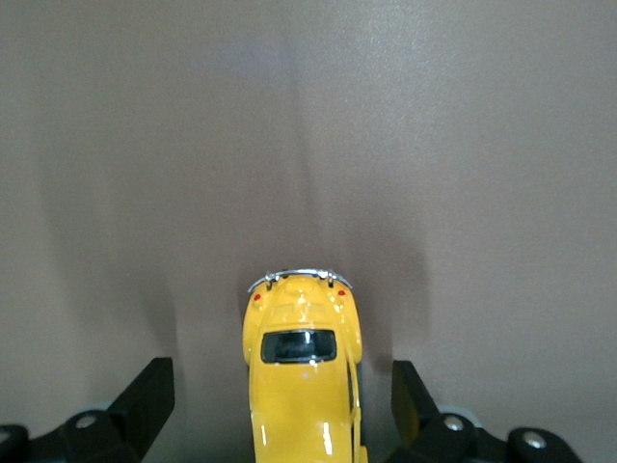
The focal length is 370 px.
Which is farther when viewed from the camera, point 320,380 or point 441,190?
point 441,190

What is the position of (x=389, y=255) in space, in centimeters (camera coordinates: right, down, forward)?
(3.3, 0.9, 15.7)

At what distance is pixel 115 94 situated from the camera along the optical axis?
157mm

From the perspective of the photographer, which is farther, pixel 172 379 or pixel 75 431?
pixel 172 379

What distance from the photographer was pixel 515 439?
0.10m

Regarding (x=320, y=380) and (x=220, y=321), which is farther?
(x=220, y=321)

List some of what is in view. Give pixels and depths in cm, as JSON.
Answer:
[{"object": "yellow beetle car", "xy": [306, 391], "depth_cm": 12.6}]

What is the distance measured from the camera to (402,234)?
0.16m

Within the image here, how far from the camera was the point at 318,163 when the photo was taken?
155mm

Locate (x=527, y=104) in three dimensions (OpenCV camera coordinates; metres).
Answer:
(0.088, -0.052, 0.150)

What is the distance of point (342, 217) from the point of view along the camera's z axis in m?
0.16

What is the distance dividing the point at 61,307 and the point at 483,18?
21.7 centimetres

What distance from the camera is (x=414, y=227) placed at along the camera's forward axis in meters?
0.16

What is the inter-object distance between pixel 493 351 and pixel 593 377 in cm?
4.4

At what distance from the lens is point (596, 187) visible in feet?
0.50

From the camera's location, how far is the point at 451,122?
15.2cm

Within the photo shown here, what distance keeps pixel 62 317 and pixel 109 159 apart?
0.07m

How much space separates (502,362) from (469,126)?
0.329 ft
